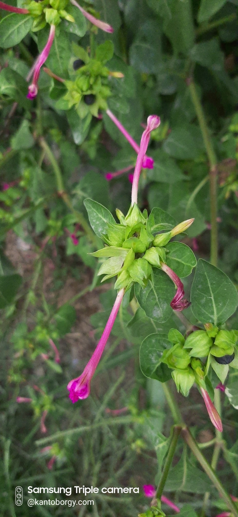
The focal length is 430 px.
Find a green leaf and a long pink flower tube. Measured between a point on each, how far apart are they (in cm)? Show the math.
Green leaf: at (156, 296), depth ≈ 14.7 cm
Long pink flower tube: at (89, 370), depth ≈ 13.5 cm
Offset across the image ≈ 3.2 cm
Depth offset = 14.7 - 13.5 = 1.2 cm
Total distance = √(offset across the image² + depth offset²) = √(3.2² + 1.2²) = 3.4 cm
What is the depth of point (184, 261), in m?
0.144
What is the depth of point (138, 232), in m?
0.146
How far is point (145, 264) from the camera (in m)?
0.138
